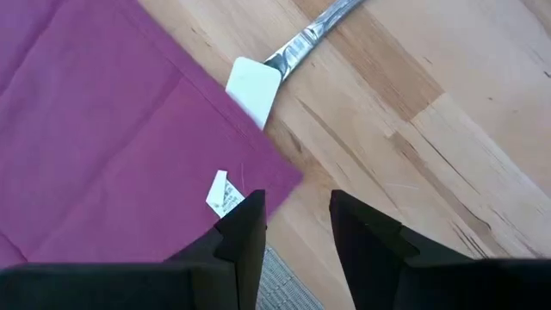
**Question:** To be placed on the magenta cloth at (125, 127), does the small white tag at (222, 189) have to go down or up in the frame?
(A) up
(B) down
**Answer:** A

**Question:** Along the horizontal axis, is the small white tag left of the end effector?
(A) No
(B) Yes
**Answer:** B

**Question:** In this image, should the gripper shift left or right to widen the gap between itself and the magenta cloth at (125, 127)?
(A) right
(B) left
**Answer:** A

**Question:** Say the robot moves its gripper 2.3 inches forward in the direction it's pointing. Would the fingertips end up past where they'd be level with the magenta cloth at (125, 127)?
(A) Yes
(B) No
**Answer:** B

